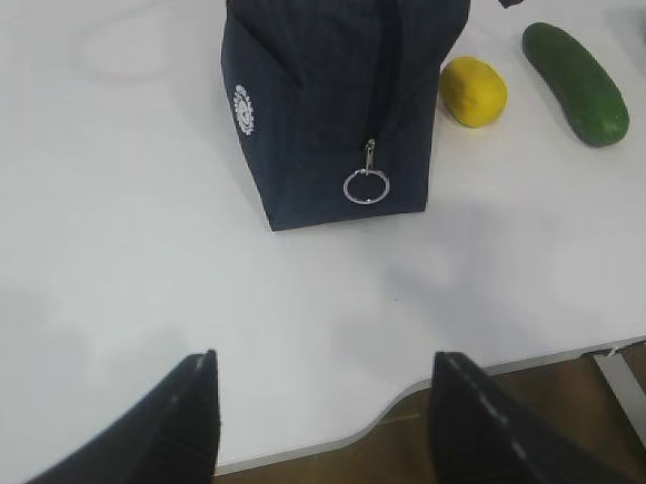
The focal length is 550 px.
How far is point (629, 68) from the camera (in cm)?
51.8
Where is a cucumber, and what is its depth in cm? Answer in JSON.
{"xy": [589, 97], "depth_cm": 44.1}
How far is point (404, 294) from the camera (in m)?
0.351
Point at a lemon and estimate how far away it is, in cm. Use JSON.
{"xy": [474, 91], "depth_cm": 43.1}
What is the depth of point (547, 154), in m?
0.439
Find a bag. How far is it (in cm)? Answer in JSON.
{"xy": [330, 80], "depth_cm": 28.6}
